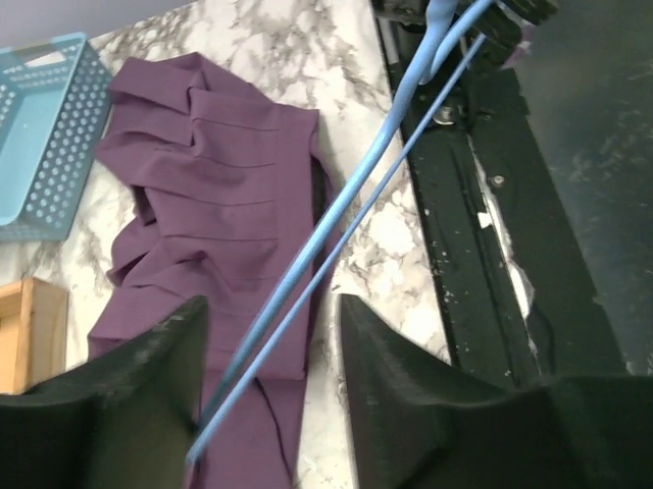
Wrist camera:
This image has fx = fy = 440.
What distance separates the spot at (537, 313) from the camera?
A) 311.1 centimetres
B) 155.8 centimetres
C) 39.1 centimetres
D) 78.0 centimetres
Answer: C
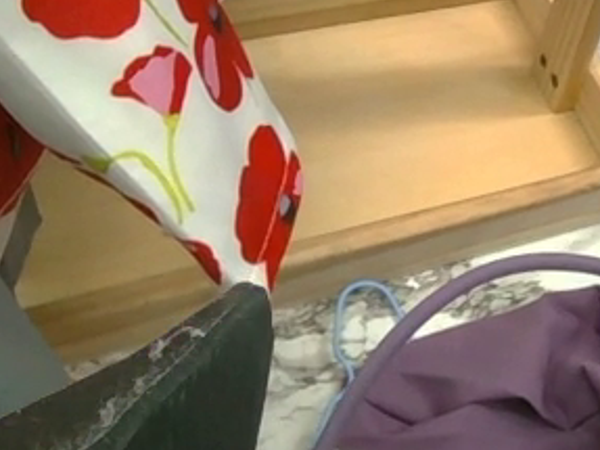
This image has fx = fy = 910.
What distance separates the spot at (235, 386) from the camera?
A) 22.5 centimetres
B) 12.8 centimetres
C) 39.6 centimetres
D) 69.5 centimetres
Answer: B
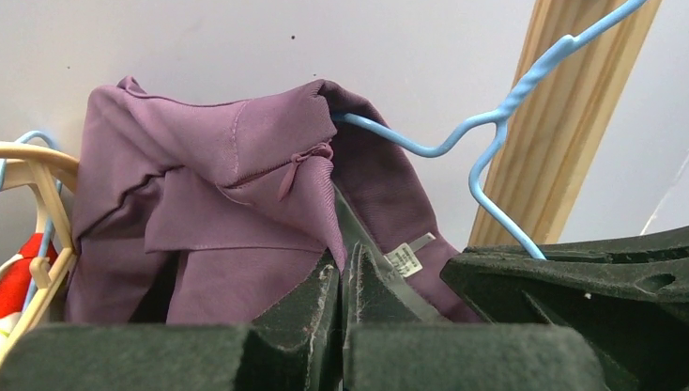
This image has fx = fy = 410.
What distance separates the spot at (488, 222) from the camera?
A) 24.0 centimetres
B) 59.0 centimetres
C) 37.6 centimetres
D) 15.3 centimetres
Answer: A
